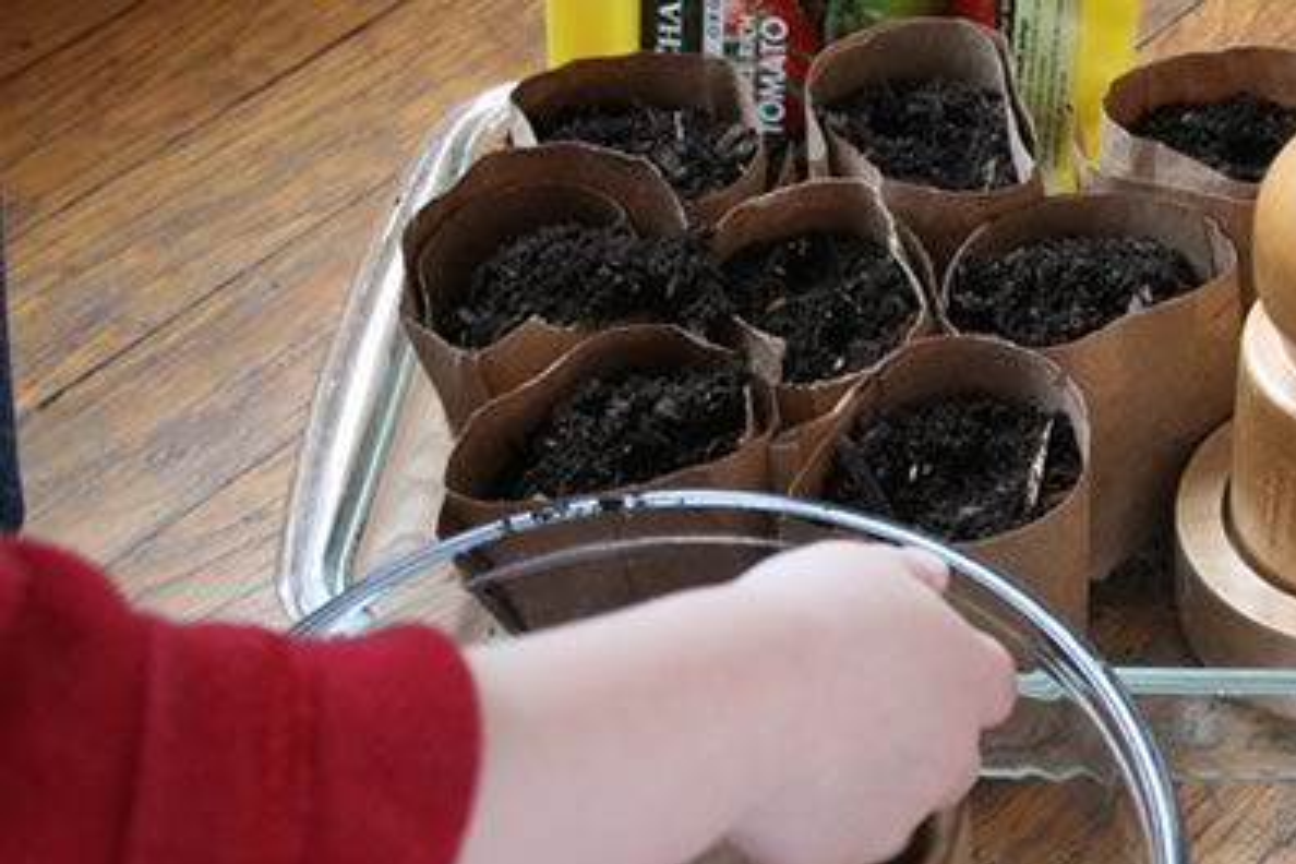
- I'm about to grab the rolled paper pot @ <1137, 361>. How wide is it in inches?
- 2.7 in
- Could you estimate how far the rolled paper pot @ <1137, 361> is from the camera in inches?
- 30.8 in
